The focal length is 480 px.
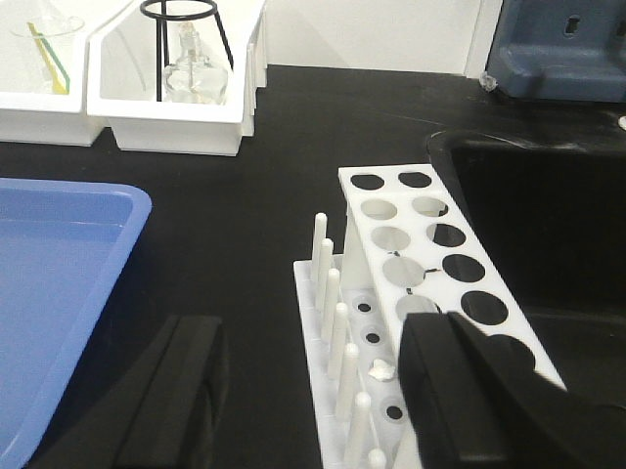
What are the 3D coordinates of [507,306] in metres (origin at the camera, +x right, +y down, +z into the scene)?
(0.099, 0.043, 0.248)

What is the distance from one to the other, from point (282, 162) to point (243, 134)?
0.07 meters

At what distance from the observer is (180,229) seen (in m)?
0.43

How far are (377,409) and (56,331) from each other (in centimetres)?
22.5

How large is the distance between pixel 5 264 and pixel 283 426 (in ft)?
0.86

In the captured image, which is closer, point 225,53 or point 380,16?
point 225,53

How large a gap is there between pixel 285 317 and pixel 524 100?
472 millimetres

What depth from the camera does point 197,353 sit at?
9.6cm

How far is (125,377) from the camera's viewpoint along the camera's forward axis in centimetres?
9.0

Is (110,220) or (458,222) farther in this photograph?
(110,220)

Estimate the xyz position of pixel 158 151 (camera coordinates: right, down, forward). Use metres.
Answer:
(-0.168, -0.076, 0.529)

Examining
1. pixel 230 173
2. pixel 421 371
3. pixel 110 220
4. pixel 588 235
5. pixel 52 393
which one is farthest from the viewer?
pixel 588 235

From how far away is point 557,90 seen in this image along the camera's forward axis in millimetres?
618

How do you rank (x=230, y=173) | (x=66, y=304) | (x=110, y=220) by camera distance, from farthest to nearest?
(x=230, y=173) > (x=110, y=220) > (x=66, y=304)

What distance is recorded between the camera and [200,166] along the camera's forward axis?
1.675ft

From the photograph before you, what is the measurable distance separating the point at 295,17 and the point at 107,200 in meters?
0.42

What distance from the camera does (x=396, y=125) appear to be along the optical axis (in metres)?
0.60

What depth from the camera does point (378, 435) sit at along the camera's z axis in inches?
11.27

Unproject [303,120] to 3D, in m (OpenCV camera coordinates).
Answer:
(-0.011, -0.126, 0.599)

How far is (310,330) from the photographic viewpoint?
342mm

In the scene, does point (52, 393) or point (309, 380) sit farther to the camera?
point (309, 380)

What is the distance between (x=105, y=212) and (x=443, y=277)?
30.1cm

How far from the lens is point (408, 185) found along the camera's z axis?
332 millimetres
